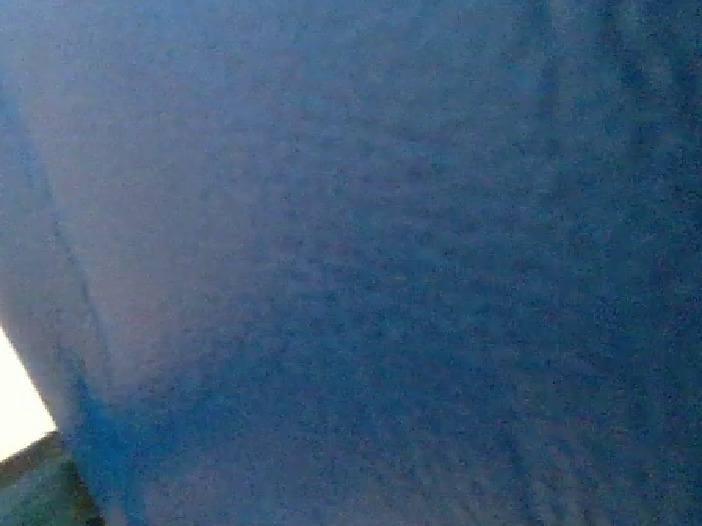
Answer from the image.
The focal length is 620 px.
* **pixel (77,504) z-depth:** 7.6 cm.
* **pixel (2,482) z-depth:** 7.0 cm.
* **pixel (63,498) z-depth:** 7.3 cm.
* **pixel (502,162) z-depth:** 4.3 cm.
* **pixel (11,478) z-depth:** 7.1 cm.
